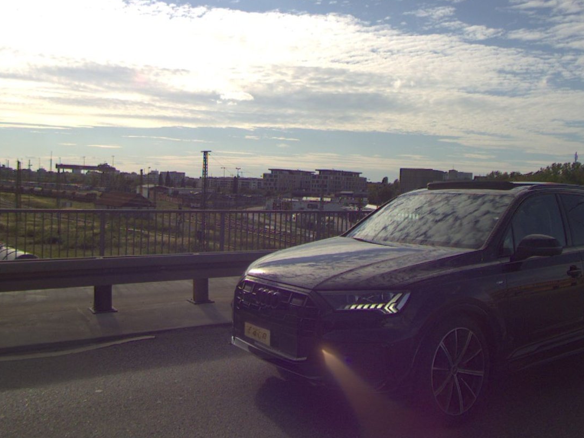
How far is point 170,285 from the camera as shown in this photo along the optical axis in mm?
7763

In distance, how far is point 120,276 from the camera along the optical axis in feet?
20.1

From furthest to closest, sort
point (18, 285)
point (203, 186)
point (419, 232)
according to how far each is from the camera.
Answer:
point (203, 186)
point (419, 232)
point (18, 285)

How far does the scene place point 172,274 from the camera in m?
6.54

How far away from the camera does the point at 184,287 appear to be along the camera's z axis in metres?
7.61

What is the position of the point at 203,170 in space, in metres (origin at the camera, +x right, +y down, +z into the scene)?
(-12.60, -6.74, 74.88)

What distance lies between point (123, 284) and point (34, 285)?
6.69 ft

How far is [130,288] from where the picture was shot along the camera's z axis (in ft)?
24.3

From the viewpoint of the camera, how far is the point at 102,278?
5.99 meters

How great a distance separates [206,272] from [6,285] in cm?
239

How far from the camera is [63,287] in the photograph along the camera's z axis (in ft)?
23.2

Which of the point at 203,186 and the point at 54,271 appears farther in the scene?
the point at 203,186

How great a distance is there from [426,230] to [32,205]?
600cm

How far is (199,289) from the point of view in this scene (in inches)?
280

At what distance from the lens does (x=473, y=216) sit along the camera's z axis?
6.71m

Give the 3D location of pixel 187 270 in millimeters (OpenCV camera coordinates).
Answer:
(-1319, 622, 6685)

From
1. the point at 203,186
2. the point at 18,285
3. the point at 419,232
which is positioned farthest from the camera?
the point at 203,186

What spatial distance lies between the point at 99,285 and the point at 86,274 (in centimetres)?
34

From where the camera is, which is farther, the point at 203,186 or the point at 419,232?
the point at 203,186

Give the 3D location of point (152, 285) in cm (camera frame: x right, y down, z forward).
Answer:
(-204, 93, 766)

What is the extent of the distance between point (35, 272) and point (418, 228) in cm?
428

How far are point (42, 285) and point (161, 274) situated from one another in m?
1.41

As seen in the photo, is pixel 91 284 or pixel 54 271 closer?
pixel 54 271
